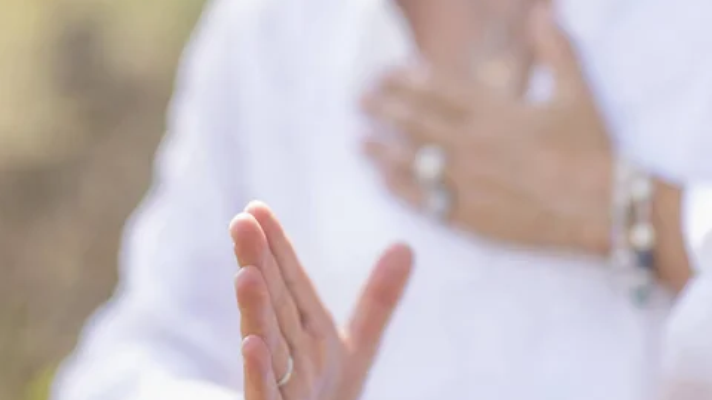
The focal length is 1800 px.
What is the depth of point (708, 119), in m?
0.825
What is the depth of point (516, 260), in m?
0.857
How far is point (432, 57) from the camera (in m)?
0.938
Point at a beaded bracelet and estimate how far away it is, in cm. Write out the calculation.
Position in the image: (634, 231)
Endpoints: (629, 163), (640, 307)
Size in pixels = √((640 − 629)² + (307 − 163)²) = 144 px
True size ≈ 6.6 cm
Depth = focal length × true size ÷ size in pixels = 1800 × 6.6 ÷ 144 = 82.5 cm
